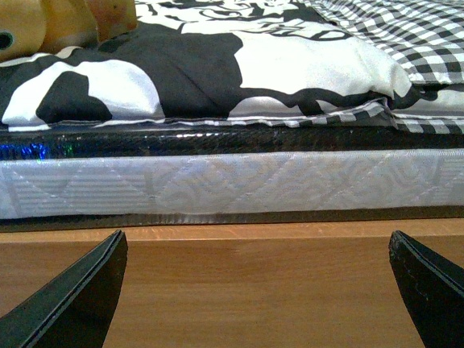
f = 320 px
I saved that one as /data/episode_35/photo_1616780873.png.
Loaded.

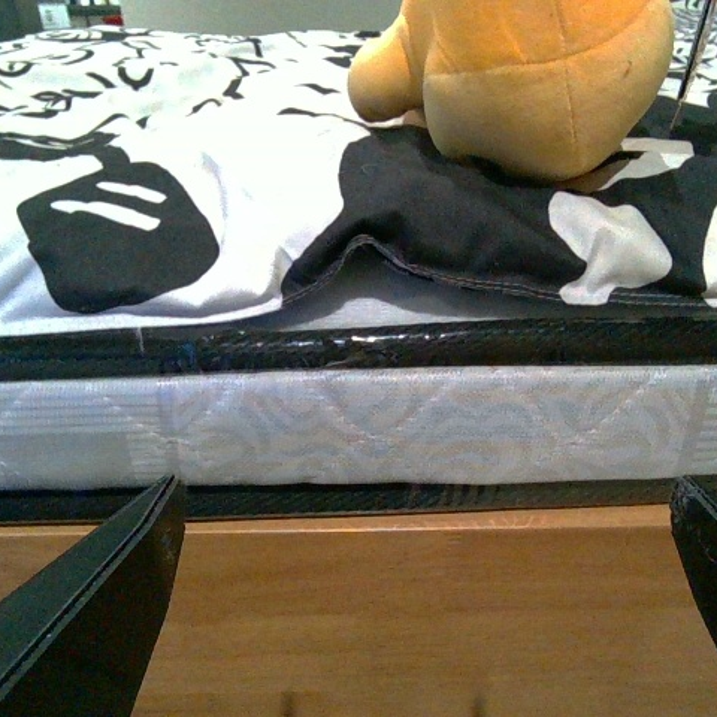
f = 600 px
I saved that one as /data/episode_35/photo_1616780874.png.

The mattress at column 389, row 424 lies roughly fourteen centimetres from the fingertips.
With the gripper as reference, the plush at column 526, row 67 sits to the right.
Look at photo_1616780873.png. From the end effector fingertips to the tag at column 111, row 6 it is thirty-one centimetres.
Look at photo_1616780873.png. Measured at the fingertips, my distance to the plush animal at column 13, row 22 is twenty-eight centimetres.
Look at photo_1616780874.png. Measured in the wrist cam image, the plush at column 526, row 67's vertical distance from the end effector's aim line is six centimetres up.
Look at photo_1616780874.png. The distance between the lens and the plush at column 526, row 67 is twenty-one centimetres.
